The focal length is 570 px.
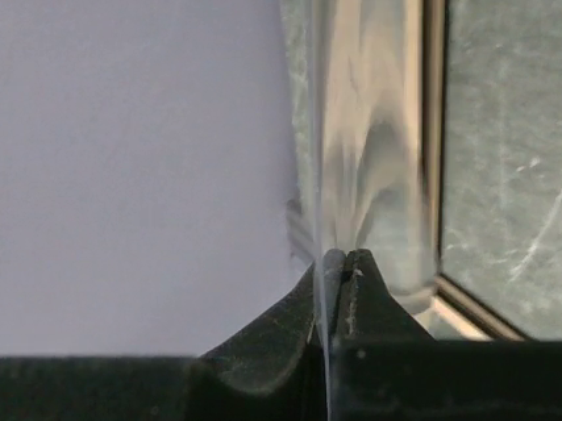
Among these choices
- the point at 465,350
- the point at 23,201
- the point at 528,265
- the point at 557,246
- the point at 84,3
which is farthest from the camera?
the point at 23,201

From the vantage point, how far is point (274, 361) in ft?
0.24

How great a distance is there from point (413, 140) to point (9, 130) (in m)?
0.34

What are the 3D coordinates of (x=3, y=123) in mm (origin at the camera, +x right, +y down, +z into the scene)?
(-225, -73, 504)

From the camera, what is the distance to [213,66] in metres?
0.56

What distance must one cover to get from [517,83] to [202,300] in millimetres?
475

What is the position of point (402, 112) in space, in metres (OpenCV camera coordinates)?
(0.086, -0.069, 0.393)

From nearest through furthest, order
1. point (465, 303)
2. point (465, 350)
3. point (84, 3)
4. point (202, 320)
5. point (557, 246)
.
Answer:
point (465, 350) < point (557, 246) < point (465, 303) < point (84, 3) < point (202, 320)

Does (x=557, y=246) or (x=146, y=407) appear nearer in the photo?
(x=146, y=407)

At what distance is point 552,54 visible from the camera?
282 millimetres

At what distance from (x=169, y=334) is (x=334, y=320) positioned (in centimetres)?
62.5

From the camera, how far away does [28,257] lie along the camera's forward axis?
22.38 inches

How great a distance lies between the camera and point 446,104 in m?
0.37

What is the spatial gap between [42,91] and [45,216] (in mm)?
117

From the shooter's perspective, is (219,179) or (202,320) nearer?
(219,179)

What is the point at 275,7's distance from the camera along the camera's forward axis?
0.56 meters

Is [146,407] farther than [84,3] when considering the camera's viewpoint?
No

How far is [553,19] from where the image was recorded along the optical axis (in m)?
0.27

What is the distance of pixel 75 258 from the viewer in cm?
59.2

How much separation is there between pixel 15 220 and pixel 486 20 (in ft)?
1.43

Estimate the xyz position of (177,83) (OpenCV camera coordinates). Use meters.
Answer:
(-0.096, -0.120, 0.554)

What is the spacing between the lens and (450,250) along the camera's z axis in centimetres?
42.9

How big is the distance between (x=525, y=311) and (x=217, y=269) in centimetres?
38.9
